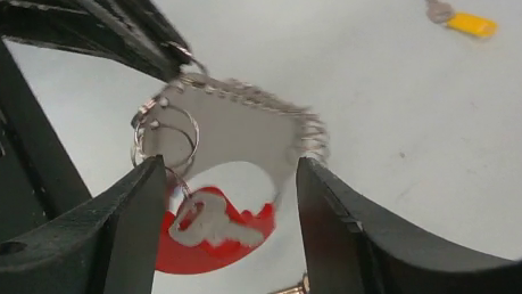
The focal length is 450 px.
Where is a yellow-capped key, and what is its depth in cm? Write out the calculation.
Pixel: (439, 11)
Edge pixels: (427, 2), (489, 36)
Size in pixels = √((489 - 427)² + (36 - 2)²) = 71 px
True size ≈ 7.1 cm
Depth = focal length · true size / size in pixels = 450 · 7.1 / 71 = 45.0 cm
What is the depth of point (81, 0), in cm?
14.2
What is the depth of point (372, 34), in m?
0.447
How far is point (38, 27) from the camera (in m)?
0.173
